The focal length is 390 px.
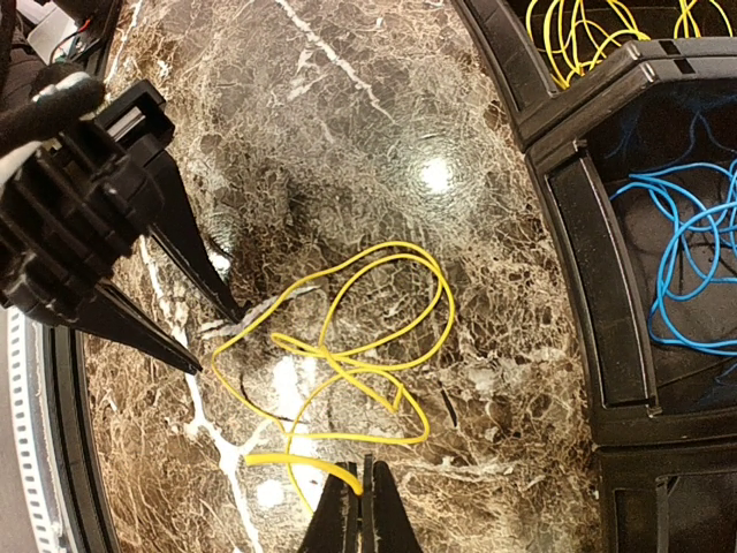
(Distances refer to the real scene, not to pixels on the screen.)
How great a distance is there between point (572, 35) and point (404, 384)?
7.86 inches

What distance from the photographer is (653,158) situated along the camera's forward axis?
13.9cm

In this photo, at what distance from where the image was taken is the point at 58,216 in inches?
3.91

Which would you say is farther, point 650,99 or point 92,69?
point 92,69

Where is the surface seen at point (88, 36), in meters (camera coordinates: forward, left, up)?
(0.332, 0.320, 0.286)

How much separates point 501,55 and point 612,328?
0.422ft

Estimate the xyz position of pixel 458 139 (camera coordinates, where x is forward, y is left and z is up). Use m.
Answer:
(0.189, -0.052, 0.070)

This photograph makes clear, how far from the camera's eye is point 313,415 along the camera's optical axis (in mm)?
177

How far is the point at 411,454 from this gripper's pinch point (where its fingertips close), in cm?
7.7

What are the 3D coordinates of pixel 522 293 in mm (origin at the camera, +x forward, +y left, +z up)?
(165, -73, -7)

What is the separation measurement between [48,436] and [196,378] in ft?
0.535

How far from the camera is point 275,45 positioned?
241 millimetres

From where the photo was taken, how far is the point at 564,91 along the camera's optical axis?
125 millimetres

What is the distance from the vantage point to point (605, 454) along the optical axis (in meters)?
0.112

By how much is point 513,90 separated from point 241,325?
0.173 metres

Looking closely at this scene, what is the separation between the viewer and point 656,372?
0.136 m

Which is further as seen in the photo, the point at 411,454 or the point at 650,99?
the point at 411,454

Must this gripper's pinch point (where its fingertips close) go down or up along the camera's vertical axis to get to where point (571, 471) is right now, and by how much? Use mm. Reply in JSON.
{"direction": "down", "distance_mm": 33}

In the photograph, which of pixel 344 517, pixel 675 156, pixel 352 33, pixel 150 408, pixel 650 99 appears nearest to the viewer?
pixel 344 517

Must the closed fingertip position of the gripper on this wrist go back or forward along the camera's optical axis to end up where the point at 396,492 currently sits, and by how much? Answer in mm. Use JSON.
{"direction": "back", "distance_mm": 17}

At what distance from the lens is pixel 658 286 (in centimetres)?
12.2

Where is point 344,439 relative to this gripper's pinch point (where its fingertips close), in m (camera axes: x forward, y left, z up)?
(0.077, 0.006, -0.022)

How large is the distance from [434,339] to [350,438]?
59mm

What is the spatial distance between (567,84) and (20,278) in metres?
0.252

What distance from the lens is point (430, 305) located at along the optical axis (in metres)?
0.172

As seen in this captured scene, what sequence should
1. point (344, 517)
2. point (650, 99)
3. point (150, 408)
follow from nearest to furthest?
1. point (344, 517)
2. point (650, 99)
3. point (150, 408)

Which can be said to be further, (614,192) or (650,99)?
(614,192)
